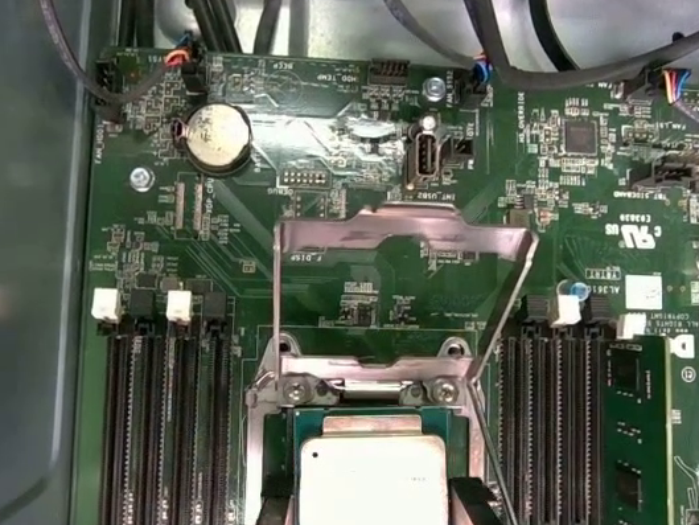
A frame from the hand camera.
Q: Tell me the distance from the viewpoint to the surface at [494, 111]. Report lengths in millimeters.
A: approx. 181 mm
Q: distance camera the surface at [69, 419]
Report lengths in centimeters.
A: approx. 15.3 cm
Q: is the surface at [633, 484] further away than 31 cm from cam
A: no
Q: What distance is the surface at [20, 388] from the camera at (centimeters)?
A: approx. 13.0 cm
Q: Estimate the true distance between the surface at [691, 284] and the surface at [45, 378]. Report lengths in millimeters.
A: approx. 210 mm
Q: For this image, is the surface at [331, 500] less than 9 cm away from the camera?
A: no
